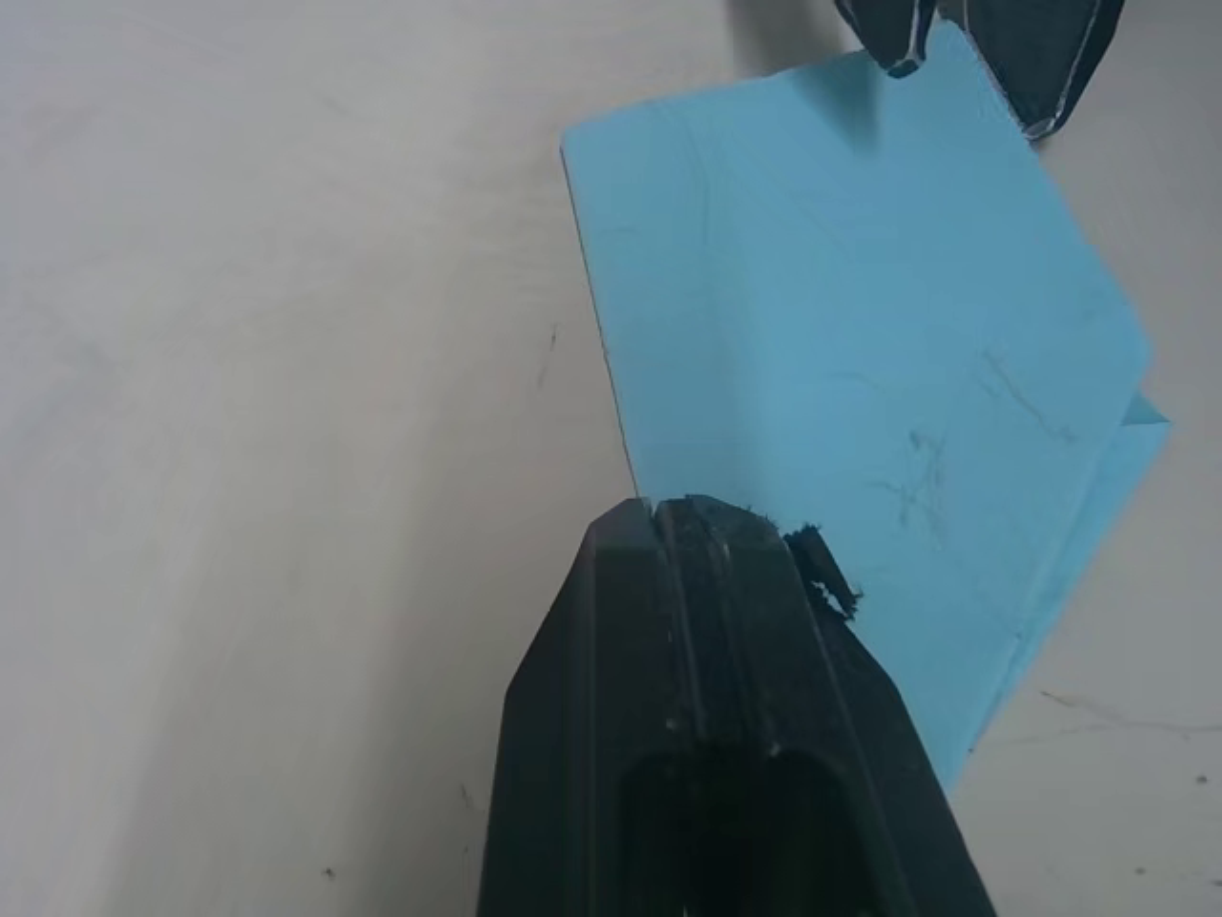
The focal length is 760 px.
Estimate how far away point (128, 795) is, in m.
0.097
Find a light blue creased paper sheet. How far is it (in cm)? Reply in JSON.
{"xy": [871, 339], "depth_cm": 10.6}
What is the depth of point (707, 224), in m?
0.117
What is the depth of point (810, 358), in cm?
10.6
